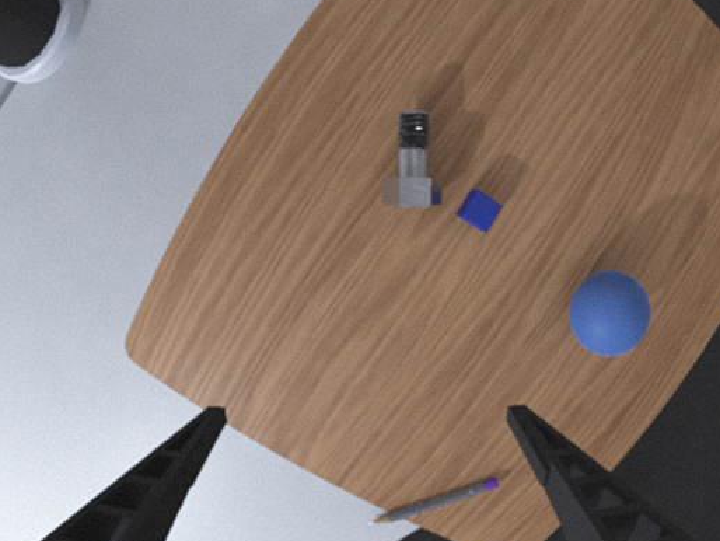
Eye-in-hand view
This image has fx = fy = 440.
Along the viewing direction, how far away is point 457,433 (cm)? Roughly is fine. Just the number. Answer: 31
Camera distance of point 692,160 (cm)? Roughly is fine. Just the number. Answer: 27
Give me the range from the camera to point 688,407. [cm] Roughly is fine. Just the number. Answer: 121
